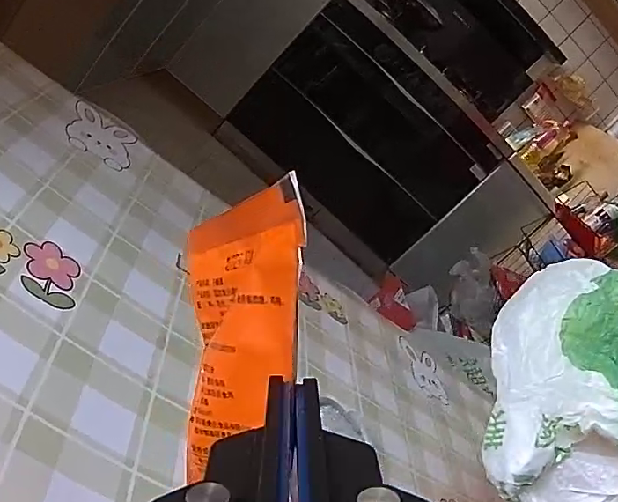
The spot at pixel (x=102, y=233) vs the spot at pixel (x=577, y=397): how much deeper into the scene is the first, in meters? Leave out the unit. 0.10
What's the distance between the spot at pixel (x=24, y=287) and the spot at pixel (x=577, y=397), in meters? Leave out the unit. 0.33
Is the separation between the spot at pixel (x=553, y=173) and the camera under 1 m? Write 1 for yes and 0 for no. 0
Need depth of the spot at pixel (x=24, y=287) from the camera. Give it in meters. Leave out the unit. 0.29
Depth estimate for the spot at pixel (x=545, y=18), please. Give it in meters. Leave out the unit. 2.28
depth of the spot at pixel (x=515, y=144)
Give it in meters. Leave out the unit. 2.21
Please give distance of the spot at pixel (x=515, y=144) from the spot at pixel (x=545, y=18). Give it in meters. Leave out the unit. 0.72
